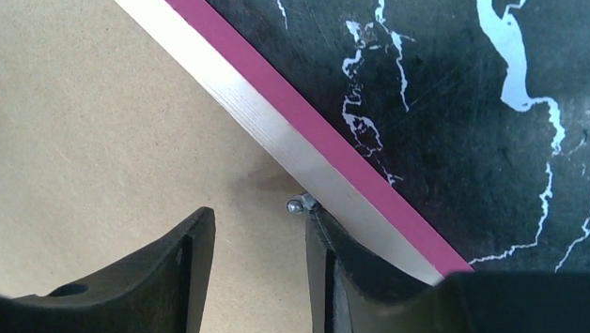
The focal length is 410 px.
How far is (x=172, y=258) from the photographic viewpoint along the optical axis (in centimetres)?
9.3

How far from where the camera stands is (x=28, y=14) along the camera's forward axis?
0.533ft

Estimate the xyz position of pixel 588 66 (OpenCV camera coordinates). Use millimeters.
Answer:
(78, -27, 110)

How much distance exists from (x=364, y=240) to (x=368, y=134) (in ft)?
0.13

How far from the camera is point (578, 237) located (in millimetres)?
131

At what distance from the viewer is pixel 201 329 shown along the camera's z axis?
0.21 metres

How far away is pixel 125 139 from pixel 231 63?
67 millimetres

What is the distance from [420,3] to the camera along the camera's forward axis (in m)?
0.12

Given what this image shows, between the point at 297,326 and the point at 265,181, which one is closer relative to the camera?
the point at 265,181

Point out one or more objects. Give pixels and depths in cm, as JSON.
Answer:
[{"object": "board", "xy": [68, 127], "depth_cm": 18.5}, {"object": "rail", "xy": [256, 98], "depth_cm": 14.1}]

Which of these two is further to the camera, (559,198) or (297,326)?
(297,326)

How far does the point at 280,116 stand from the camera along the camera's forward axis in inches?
5.52

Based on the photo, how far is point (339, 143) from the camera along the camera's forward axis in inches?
5.72

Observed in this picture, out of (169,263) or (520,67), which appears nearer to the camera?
(169,263)

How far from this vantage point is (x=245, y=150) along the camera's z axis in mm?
155

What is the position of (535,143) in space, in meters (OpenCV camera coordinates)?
(0.072, -0.007, 0.124)

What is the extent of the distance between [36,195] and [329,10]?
19.2cm

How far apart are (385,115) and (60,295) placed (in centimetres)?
10.7
